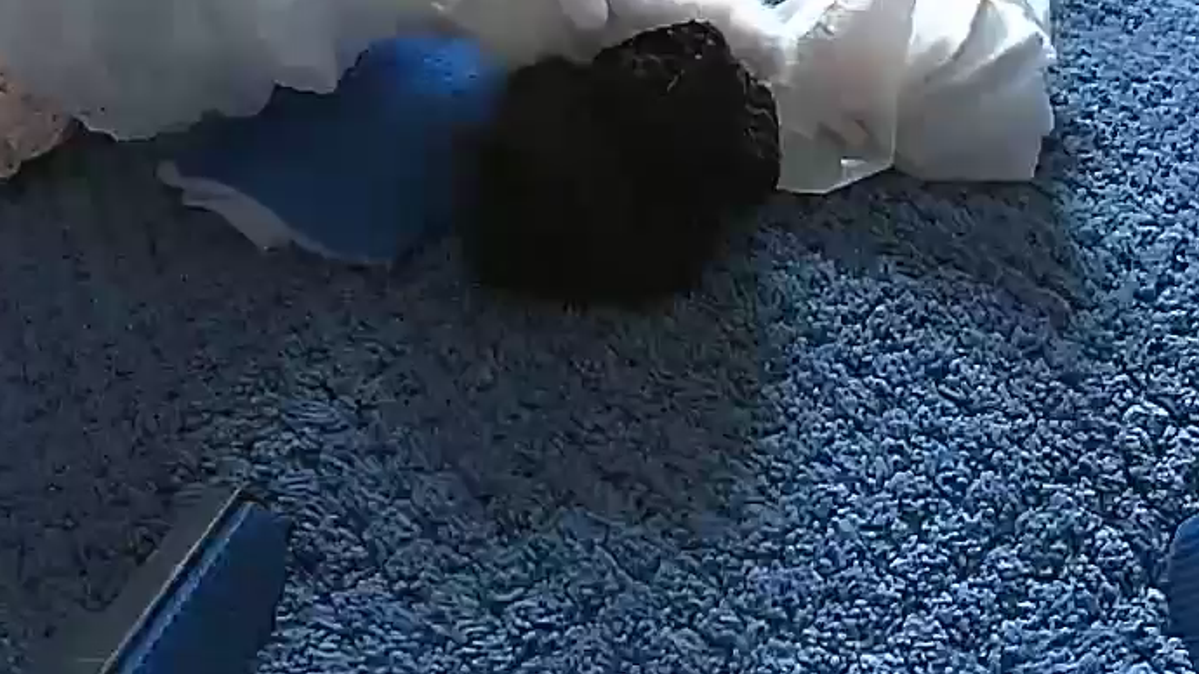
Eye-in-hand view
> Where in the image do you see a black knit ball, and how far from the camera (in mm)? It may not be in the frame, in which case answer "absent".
(619,164), 134 millimetres
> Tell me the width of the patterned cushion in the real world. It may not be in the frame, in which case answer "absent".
absent
